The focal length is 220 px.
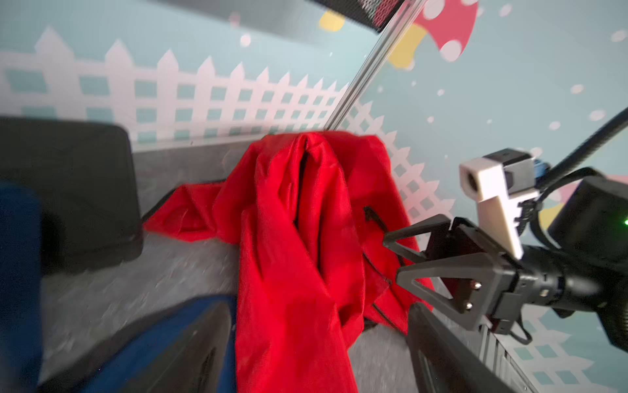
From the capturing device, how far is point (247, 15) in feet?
1.202

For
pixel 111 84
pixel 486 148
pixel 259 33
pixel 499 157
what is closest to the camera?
pixel 499 157

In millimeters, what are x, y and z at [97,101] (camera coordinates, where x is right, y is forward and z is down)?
(-329, 329, -125)

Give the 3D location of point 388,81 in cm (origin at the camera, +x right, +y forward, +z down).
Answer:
(20.8, 64.1, -29.9)

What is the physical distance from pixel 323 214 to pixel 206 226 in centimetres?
19.0

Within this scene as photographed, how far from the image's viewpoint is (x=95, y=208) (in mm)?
252

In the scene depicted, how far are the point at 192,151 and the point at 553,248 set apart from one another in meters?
0.556

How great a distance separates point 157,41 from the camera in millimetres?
319

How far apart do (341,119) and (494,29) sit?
42.9 centimetres

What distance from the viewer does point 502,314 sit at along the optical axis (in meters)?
0.188

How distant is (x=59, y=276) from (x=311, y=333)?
30.7 centimetres

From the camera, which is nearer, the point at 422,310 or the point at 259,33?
the point at 422,310

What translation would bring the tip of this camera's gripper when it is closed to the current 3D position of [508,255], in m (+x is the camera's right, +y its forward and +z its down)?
(0.169, 0.098, 0.003)

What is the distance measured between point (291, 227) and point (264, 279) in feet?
0.264

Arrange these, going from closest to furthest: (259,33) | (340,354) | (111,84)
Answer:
(340,354) < (111,84) < (259,33)

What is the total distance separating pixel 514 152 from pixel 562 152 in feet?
1.357

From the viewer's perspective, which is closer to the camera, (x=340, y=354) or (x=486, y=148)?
(x=340, y=354)

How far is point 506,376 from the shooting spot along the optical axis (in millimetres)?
544

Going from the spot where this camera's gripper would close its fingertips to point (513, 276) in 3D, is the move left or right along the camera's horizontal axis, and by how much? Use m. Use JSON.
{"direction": "right", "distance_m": 0.158}

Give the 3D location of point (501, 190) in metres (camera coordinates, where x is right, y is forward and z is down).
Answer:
(0.154, 0.183, 0.000)

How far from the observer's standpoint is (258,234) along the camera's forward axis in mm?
316

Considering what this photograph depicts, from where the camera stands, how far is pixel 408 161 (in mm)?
649

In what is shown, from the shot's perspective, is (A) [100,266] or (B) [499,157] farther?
(A) [100,266]

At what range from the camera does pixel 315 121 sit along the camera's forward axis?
2.418ft

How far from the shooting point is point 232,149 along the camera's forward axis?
0.497 m

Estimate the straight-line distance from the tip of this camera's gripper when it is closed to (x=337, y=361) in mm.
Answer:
255

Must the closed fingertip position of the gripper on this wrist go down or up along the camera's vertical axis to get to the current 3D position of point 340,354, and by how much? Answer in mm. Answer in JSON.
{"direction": "down", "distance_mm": 153}
